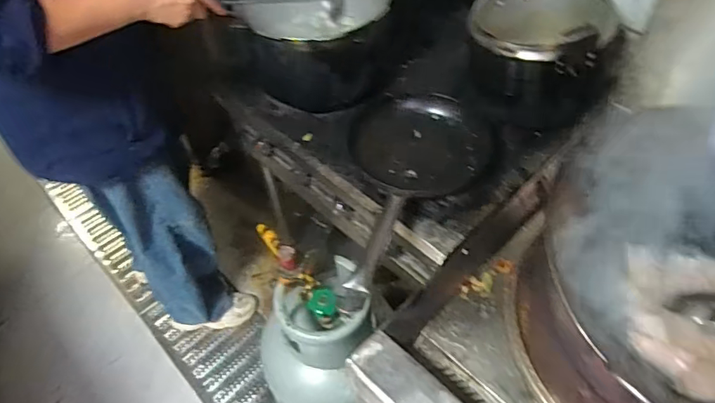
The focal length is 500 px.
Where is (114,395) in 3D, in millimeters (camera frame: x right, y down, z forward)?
(-742, 591, 1544)

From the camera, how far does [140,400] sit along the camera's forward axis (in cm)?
153.5

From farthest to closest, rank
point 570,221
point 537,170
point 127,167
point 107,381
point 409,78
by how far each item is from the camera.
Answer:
point 107,381 → point 409,78 → point 127,167 → point 537,170 → point 570,221

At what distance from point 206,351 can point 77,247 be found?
0.655 m

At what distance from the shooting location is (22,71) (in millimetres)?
759

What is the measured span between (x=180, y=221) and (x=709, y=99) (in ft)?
3.891

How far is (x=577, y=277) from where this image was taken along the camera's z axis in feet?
2.258

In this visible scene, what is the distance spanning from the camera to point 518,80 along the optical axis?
3.280 feet

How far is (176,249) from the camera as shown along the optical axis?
1310 mm

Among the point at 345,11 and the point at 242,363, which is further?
the point at 242,363

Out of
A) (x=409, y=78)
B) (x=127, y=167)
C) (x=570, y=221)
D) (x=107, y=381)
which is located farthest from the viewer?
(x=107, y=381)

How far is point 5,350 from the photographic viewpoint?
1584mm

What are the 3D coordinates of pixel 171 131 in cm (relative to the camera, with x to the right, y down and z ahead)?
(-41.0, -15.5, 109.2)

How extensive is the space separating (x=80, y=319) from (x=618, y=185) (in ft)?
5.378

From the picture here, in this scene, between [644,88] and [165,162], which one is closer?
[644,88]

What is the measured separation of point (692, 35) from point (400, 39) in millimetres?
837

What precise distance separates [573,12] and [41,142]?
1.107m

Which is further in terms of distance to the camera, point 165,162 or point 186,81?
point 186,81

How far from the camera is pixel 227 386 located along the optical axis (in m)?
1.536

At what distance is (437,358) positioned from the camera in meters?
0.820

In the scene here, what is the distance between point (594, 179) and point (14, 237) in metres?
2.312

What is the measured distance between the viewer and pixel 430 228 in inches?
36.81

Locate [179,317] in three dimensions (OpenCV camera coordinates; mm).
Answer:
(-526, 340, 1488)
